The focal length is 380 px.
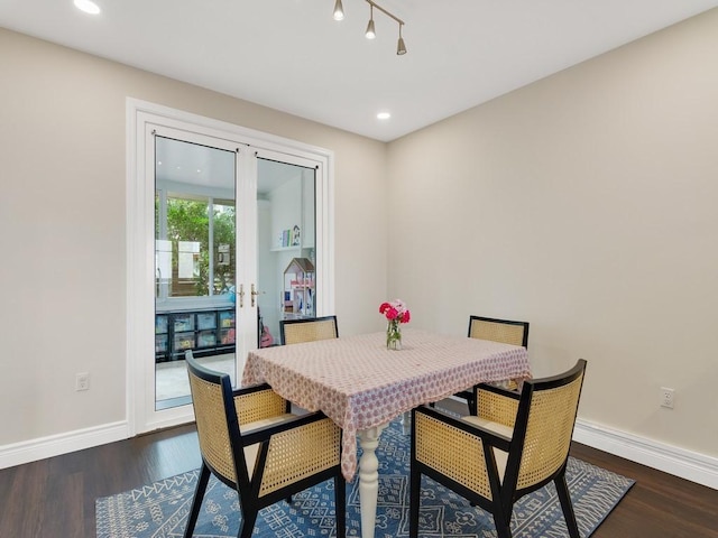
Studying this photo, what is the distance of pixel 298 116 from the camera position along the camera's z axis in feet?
12.1

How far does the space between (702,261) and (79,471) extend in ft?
12.8

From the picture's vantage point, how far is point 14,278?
2381 mm

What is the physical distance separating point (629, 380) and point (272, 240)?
301 centimetres

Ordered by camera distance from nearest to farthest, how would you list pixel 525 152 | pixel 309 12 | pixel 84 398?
pixel 309 12
pixel 84 398
pixel 525 152

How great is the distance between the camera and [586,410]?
2719mm

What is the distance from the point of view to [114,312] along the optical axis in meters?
2.72

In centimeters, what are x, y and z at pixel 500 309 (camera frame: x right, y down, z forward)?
(122, 35, 326)

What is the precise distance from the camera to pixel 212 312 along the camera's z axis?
3.29 m

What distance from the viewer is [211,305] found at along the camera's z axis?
3281 millimetres

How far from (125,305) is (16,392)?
782 mm

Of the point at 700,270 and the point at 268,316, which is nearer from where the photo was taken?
the point at 700,270

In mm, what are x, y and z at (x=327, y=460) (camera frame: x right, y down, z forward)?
(-134, 802, 1587)

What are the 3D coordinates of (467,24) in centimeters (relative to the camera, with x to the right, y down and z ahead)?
(66, -149, 230)

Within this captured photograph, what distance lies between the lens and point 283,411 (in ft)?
6.76

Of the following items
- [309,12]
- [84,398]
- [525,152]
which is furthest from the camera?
[525,152]

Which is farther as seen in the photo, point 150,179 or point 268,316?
point 268,316

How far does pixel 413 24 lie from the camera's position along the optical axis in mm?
2305

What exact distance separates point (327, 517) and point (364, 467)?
49 cm

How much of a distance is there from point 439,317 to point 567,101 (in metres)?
2.13

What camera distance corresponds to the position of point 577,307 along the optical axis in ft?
9.05

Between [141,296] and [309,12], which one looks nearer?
[309,12]

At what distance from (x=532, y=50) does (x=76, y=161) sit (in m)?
3.19
